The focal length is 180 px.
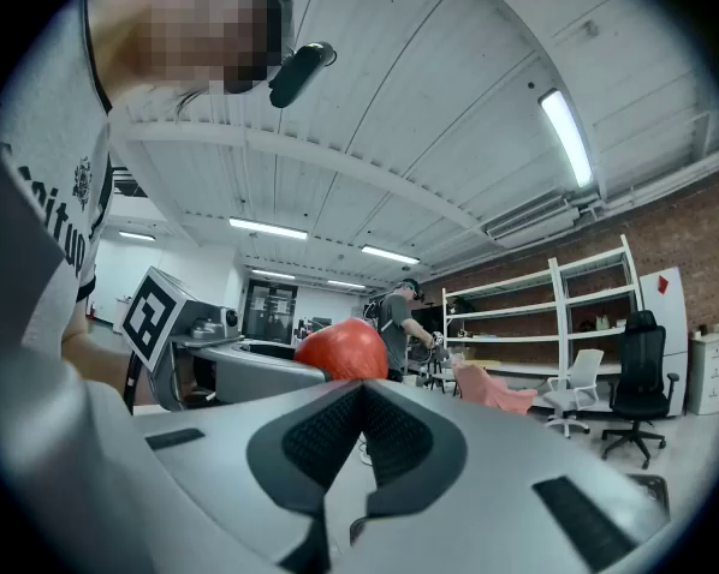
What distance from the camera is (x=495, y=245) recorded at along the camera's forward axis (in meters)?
2.661

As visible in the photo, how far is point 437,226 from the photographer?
258.7cm

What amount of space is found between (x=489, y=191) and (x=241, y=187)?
3.056 meters

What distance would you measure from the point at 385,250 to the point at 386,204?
30.95 inches

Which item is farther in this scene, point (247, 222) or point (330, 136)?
point (247, 222)

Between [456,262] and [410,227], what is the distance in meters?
1.488

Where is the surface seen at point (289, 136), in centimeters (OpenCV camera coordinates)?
(-64.3, -135.4, 130.6)

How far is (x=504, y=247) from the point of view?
8.222ft

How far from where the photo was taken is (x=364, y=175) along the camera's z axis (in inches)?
62.91

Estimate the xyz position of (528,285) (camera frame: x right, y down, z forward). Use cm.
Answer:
(244.3, -2.2, 205.7)

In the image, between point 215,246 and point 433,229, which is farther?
point 215,246

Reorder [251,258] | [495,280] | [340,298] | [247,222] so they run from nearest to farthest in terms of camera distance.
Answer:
[247,222], [495,280], [251,258], [340,298]

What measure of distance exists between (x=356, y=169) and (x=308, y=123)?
1.978 ft

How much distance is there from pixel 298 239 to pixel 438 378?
3380 millimetres

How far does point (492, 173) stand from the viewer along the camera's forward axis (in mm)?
1463

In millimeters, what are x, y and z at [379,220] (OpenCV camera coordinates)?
(290, -988, 2588)

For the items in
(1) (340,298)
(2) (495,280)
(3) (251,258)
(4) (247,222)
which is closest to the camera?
(4) (247,222)

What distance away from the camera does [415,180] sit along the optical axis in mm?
1777

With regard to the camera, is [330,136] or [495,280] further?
[495,280]

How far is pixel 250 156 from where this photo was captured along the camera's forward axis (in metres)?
1.484

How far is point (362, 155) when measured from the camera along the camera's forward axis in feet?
5.016

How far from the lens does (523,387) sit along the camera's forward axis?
1.759 m

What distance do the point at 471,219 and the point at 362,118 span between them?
1.923 meters
